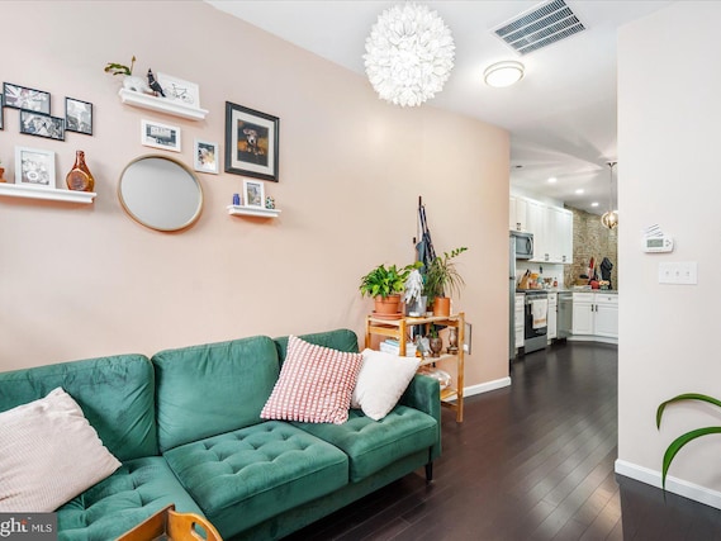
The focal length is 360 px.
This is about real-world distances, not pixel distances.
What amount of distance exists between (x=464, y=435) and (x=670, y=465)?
1.22 meters

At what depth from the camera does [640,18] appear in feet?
6.97

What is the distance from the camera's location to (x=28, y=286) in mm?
1688

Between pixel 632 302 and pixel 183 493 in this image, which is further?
pixel 632 302

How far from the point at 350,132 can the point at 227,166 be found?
102 cm

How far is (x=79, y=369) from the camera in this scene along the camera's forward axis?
162 centimetres

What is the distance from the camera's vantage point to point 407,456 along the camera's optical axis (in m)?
1.94

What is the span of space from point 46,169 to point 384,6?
1.94 m

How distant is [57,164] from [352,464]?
76.7 inches

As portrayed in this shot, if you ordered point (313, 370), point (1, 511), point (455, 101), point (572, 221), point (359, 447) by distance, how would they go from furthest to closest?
point (572, 221), point (455, 101), point (313, 370), point (359, 447), point (1, 511)

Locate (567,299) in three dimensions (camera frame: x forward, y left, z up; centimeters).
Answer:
(648, -381, -54)

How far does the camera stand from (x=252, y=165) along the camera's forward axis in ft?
7.60

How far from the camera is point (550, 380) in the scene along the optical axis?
407 centimetres

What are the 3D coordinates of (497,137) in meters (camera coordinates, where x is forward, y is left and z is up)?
(3.86, -1.49, 1.44)

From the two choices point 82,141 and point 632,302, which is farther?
point 632,302

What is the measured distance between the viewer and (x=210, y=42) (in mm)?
2174

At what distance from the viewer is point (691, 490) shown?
1902mm

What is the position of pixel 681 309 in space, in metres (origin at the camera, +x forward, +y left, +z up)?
(1.97, -1.82, -0.22)

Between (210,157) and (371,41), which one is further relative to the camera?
(210,157)

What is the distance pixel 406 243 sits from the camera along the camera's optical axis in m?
3.16

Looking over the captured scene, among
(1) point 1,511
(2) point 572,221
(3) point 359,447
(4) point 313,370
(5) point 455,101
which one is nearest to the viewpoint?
(1) point 1,511

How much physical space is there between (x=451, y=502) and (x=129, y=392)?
1.69m

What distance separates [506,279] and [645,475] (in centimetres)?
218
